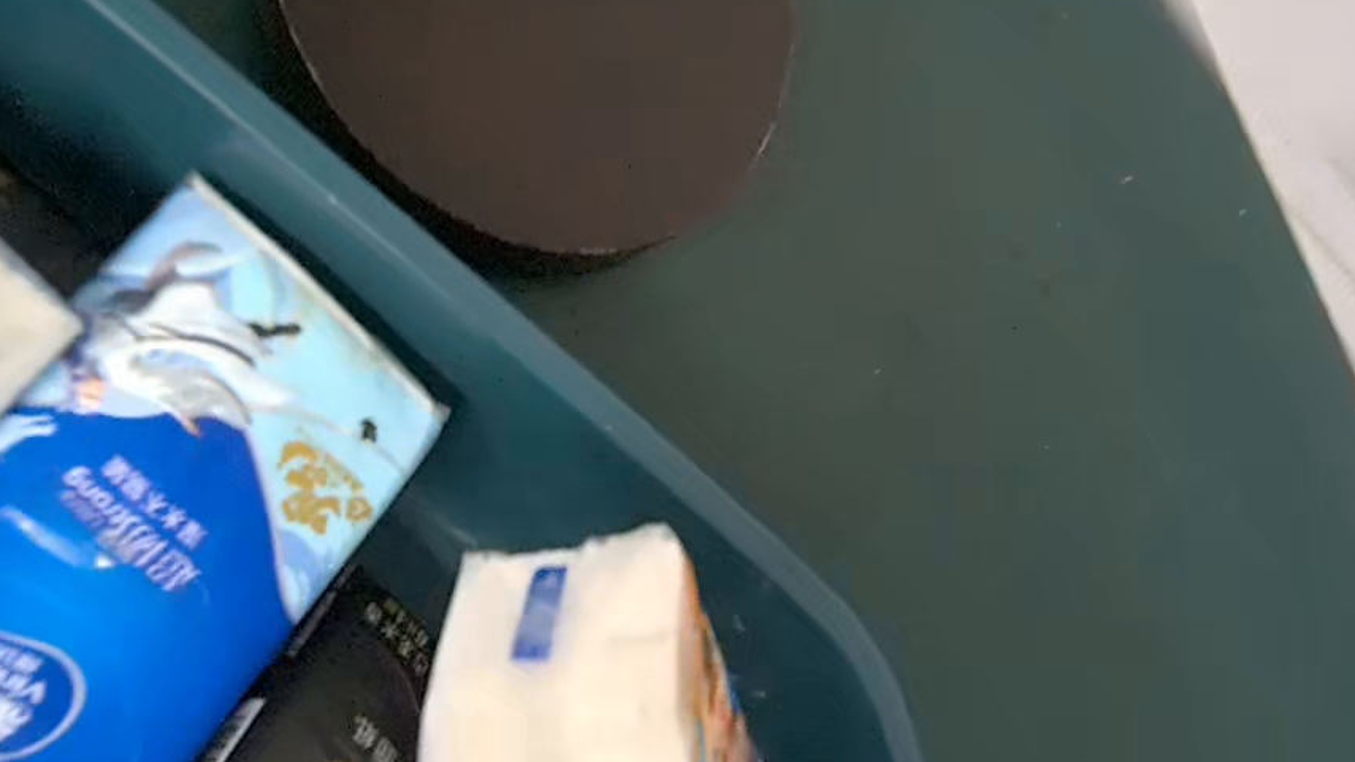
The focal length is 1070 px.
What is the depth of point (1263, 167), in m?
0.360
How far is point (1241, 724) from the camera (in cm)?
31.9
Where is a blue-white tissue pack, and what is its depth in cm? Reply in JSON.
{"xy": [70, 613], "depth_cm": 13.2}
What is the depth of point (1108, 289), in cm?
31.9
